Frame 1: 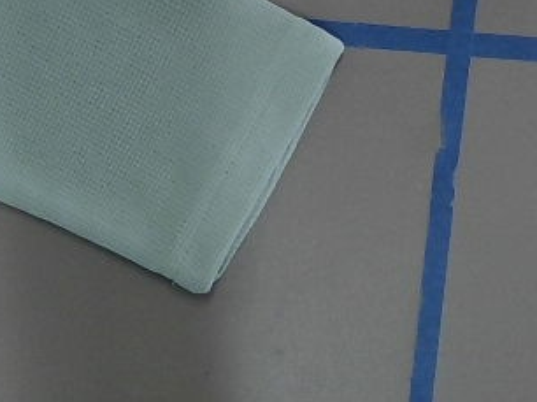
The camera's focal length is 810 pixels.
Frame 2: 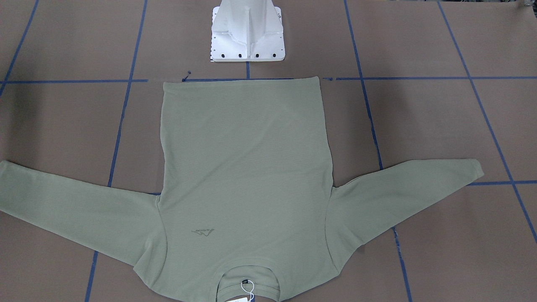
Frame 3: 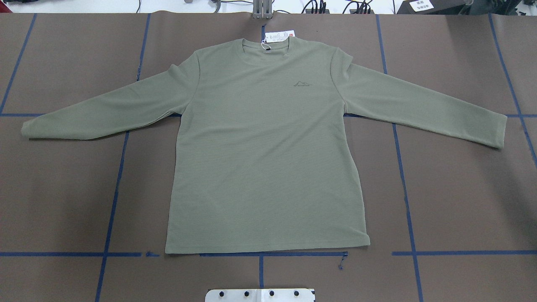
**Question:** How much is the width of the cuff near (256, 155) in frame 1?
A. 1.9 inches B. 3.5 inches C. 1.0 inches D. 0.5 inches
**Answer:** C

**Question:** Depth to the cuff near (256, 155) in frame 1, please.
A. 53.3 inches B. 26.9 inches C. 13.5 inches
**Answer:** C

